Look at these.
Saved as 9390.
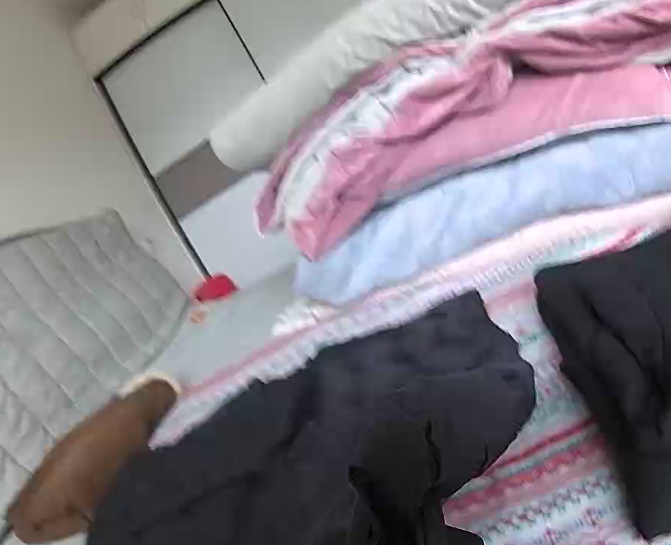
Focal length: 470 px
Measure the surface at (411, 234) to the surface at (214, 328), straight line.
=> Best guess: 95.4 cm.
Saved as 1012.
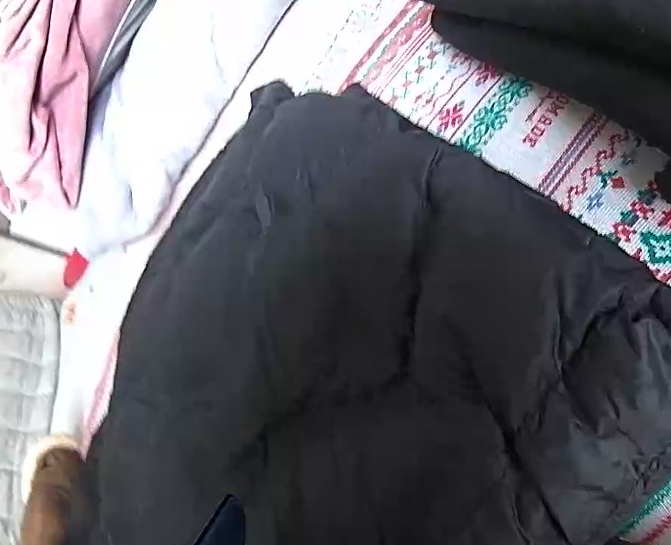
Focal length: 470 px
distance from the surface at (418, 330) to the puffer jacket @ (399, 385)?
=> roughly 1.9 cm
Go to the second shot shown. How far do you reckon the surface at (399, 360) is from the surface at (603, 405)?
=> Approximately 7.0 cm.
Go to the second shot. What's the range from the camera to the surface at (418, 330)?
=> Around 14.5 cm.
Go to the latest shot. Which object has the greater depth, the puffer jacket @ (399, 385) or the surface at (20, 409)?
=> The surface at (20, 409), it's more distant.
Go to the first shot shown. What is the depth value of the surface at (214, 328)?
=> 150.3 cm or so.
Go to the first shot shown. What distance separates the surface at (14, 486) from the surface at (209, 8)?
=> I'd say 250.5 cm.
